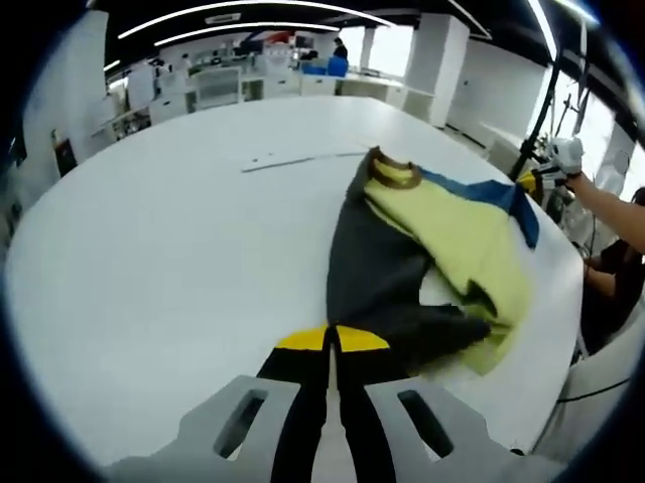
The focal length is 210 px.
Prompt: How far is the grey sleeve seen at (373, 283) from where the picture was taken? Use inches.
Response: approx. 7.1 in

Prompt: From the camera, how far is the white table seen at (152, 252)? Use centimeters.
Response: approx. 20.5 cm

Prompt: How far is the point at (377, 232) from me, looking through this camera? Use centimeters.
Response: approx. 24.0 cm

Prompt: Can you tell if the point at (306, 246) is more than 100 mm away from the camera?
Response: yes

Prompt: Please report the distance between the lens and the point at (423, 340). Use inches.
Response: approx. 5.1 in

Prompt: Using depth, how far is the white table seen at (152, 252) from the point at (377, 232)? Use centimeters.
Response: approx. 28.6 cm

